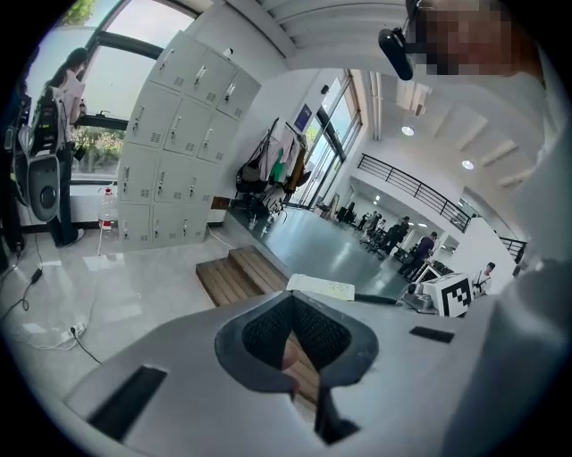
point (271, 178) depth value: 2.0 metres
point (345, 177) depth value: 6.2 metres
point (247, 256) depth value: 1.4 metres
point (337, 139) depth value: 4.2 metres
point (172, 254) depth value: 1.1 metres
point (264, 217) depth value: 2.4 metres
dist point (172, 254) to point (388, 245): 4.9 metres
